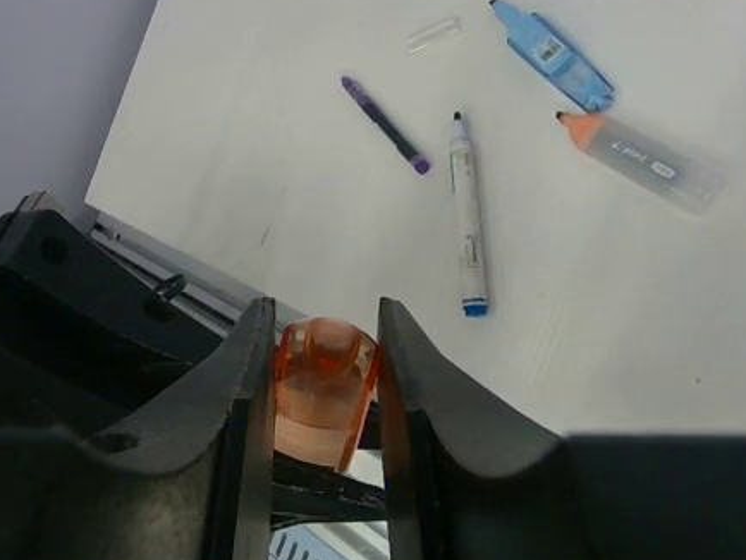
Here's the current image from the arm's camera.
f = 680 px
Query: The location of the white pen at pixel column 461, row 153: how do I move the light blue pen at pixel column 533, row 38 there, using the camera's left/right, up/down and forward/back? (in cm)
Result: left by 4.3 cm; down by 7.1 cm; forward by 1.6 cm
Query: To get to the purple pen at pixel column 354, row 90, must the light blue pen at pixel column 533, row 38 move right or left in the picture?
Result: left
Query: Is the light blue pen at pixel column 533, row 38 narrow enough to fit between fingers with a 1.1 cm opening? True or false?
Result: false
